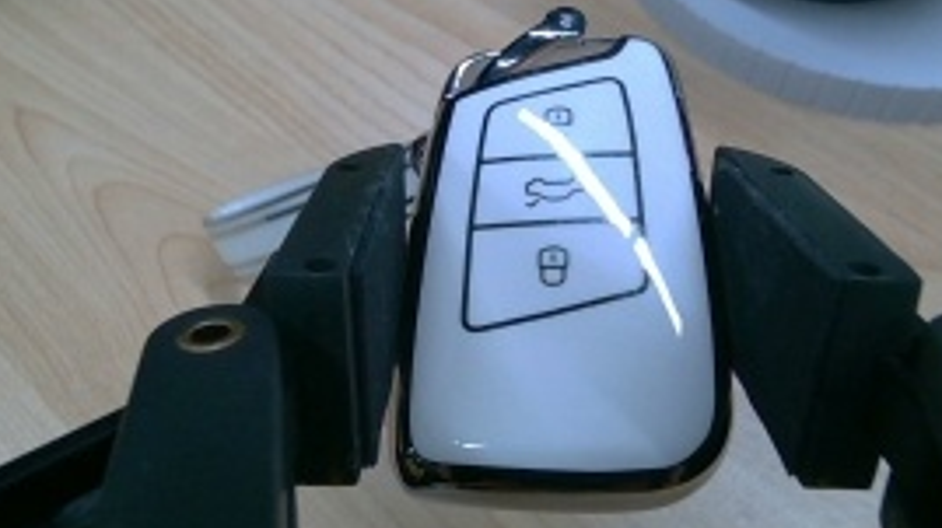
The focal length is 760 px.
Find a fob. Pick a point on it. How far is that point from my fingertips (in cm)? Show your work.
Where the fingertips would meet: pixel (556, 225), depth ≈ 11.2 cm
Fob: pixel (562, 347), depth ≈ 8.7 cm
Ahead = object depth - fingertip depth = 8.7 - 11.2 = -2.5 cm
Right of the fingertips ≈ -0.1 cm
Down from the fingertips ≈ 1.3 cm
Total distance = √(ahead² + right² + down²) = √((-2.5)² + (-0.1)² + 1.3²) = 2.8 cm
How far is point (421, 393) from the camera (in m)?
0.09
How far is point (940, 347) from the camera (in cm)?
6.6
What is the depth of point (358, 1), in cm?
26.6
